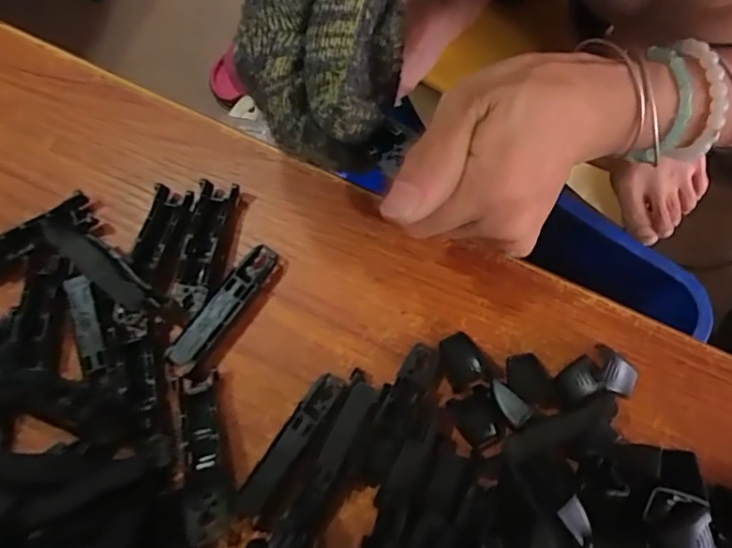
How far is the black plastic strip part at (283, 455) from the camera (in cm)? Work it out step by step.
Endpoints: (336, 376), (239, 517)
Real size ~ 7.3 cm
Size in pixels = sqrt((336 - 239)**2 + (517 - 376)**2) = 171 px
Focal length ~ 540 px
Distance from the camera = focal length * real size / size in pixels = 540 * 7.3 / 171 = 23.1 cm
